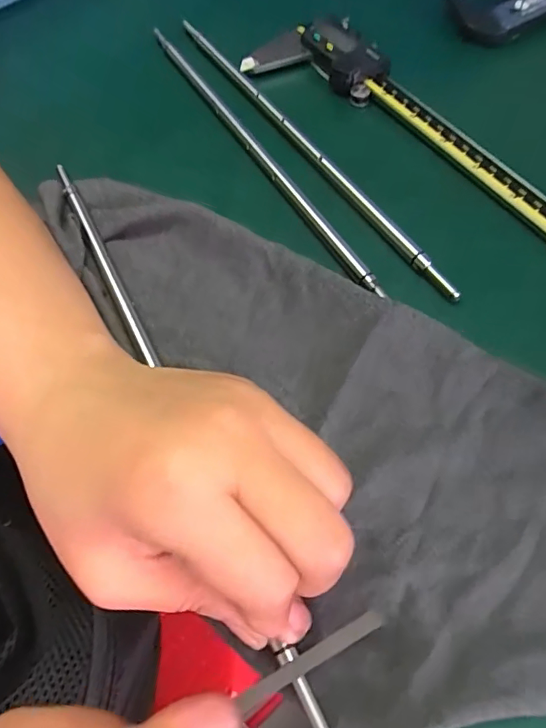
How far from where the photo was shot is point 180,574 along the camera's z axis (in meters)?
0.152

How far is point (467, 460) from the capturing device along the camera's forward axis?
183mm

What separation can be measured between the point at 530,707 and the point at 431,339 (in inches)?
4.90

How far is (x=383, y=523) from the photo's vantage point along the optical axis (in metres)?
0.174

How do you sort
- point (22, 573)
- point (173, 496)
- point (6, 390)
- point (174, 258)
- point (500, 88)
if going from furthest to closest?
point (500, 88) → point (22, 573) → point (174, 258) → point (6, 390) → point (173, 496)

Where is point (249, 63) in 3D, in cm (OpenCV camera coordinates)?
(-1.5, -18.8, 30.9)

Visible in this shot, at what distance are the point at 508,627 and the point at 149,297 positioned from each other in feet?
0.624

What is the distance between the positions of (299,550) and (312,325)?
0.357 feet

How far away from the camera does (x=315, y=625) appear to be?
0.525ft

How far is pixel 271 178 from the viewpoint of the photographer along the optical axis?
0.872 feet

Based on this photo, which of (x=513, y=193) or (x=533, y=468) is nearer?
(x=533, y=468)

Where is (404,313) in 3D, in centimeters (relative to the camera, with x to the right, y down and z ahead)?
(5.4, -2.1, 20.4)

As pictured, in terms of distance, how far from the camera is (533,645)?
0.152 meters

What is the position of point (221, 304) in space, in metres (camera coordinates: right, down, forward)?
(-0.024, -0.028, 0.229)

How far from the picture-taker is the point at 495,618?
0.513 feet

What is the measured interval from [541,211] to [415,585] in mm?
182

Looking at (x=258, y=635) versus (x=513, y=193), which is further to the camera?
(x=513, y=193)

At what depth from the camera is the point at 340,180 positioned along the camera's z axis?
0.256 m

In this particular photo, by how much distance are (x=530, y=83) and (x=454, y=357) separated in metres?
0.273

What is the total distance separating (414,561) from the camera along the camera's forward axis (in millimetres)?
167

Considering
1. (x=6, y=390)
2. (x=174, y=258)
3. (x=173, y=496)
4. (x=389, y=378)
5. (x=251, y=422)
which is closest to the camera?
(x=173, y=496)

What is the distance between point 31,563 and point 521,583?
26.3 cm

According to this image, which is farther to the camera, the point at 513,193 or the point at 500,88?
the point at 500,88
